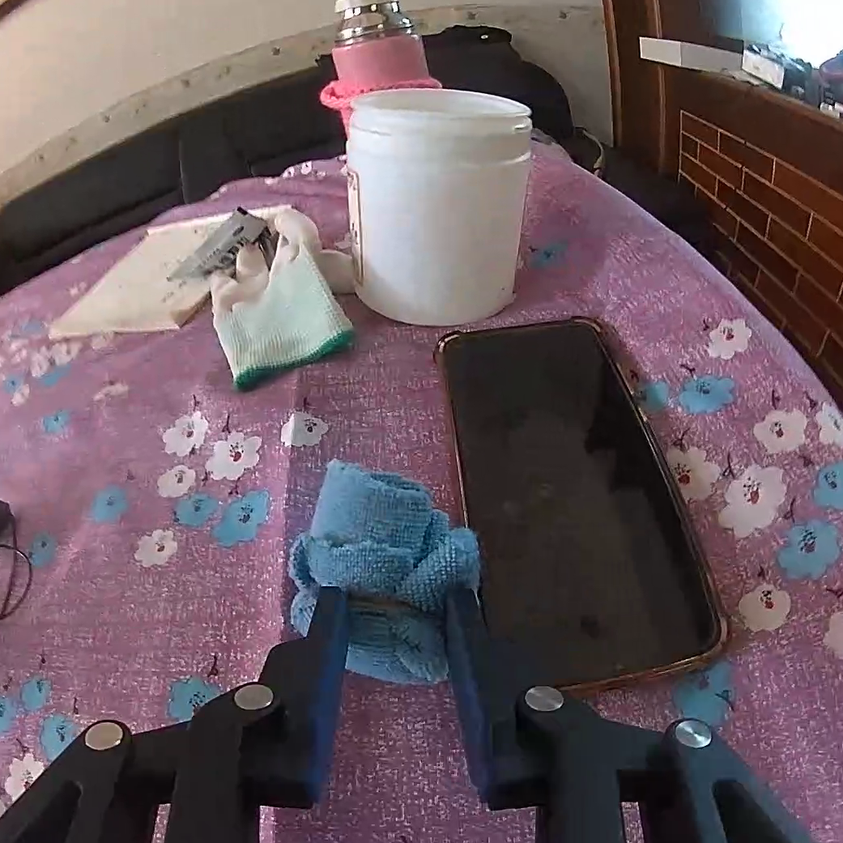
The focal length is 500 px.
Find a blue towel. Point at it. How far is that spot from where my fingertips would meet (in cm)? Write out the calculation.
Where the fingertips would meet: at (396, 610), depth ≈ 12.9 cm
Blue towel: at (379, 541), depth ≈ 12.0 cm
Forward = object depth - fingertip depth = 12.0 - 12.9 = -0.9 cm
Right of the fingertips ≈ -0.4 cm
Down from the fingertips ≈ -2.0 cm
Total distance = sqrt(forward^2 + right^2 + down^2) = sqrt((-0.9)^2 + (-0.4)^2 + (-2.0)^2) = 2.2 cm
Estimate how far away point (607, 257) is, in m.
0.212
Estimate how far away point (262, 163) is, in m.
1.109
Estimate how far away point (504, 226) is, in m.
0.197
